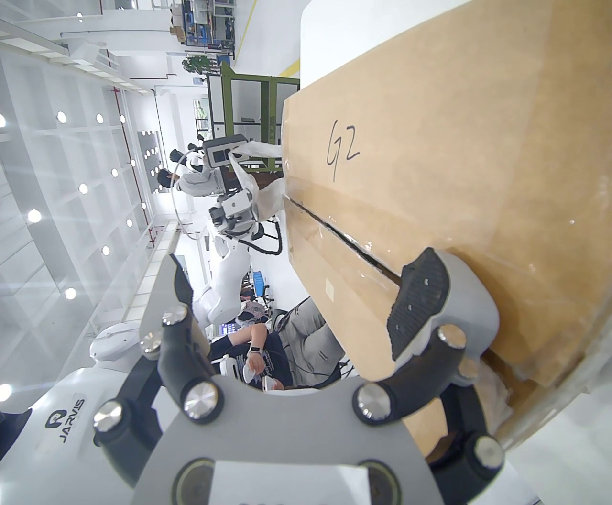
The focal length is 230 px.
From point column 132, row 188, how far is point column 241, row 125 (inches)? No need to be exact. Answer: It comes to 292 in.
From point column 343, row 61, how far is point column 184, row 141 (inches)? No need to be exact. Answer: It comes to 295 in.
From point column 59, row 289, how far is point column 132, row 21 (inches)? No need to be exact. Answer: It comes to 265 in.
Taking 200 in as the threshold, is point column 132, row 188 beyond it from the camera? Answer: Yes
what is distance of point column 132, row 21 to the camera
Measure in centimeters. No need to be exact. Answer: Estimated at 510 cm.
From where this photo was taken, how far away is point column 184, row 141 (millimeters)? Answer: It's about 6568 mm away.
